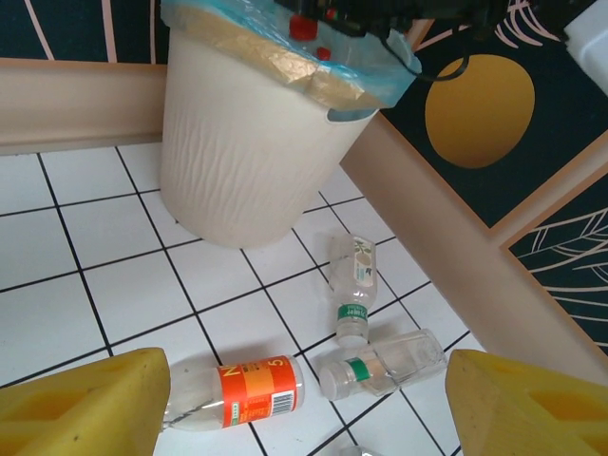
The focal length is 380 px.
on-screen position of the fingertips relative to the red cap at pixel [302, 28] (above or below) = below
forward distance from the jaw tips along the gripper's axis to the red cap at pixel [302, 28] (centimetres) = 33
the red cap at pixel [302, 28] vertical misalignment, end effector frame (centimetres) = 9 up
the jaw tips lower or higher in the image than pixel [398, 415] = higher
